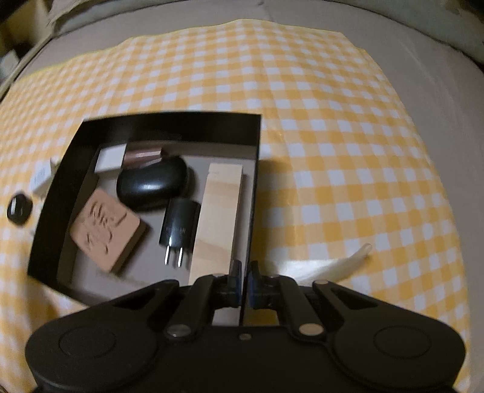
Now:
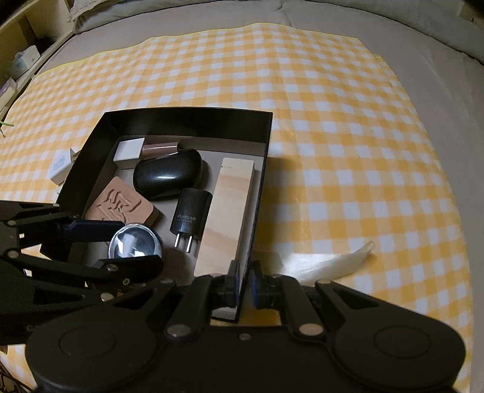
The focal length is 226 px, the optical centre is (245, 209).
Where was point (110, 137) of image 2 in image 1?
[90, 146]
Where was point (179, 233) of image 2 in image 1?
[169, 246]
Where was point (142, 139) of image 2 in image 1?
[124, 146]
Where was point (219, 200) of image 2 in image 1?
[208, 209]
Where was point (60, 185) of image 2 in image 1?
[42, 199]
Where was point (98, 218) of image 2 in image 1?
[83, 233]
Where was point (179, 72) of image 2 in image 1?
[159, 73]
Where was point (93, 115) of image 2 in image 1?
[73, 122]
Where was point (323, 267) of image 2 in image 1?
[321, 272]
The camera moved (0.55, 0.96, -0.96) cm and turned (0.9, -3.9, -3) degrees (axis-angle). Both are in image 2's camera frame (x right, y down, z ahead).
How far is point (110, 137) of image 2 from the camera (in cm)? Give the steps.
Match in image 1: (90, 146)
Lens distortion: too large to triangulate
Depth ≈ 22.6 cm
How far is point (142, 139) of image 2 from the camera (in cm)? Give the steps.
Match in image 1: (124, 146)
Lens distortion: too large to triangulate
Depth ≈ 23.9 cm
